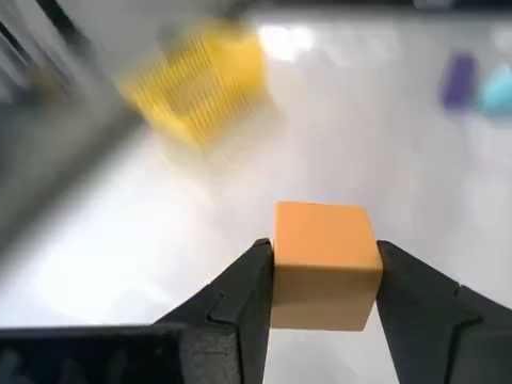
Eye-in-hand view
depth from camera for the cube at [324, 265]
I'd say 9.2 cm.
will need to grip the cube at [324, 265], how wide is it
Something like 2.9 cm.
